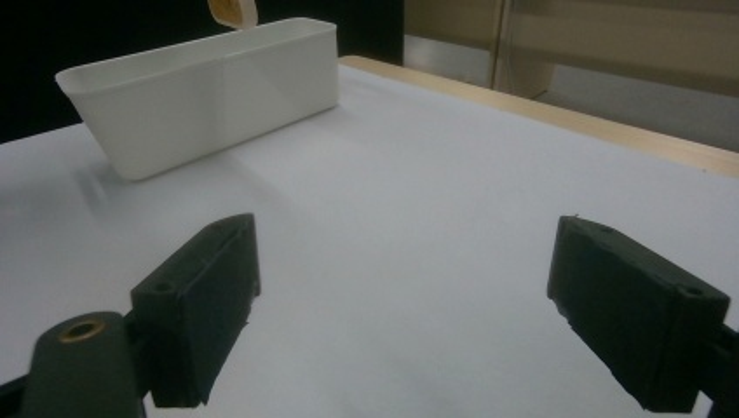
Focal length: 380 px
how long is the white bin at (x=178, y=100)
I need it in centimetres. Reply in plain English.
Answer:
Physically, the white bin at (x=178, y=100) is about 25.7 cm in length.
